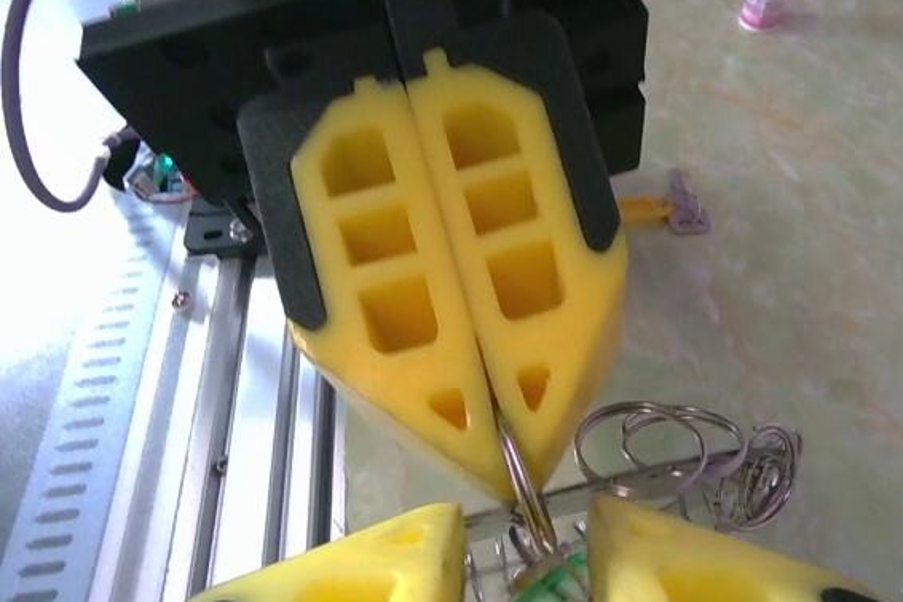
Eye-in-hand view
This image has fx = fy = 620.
Query: After a quarter turn counterclockwise, is the yellow-headed key at [651, 211] above or below the metal rail at [240, 382]?
Result: above
Query: To push the yellow-headed key at [651, 211] off the nearer of the photo's left and right edges, which side of it do I poke, right or left?
Result: left
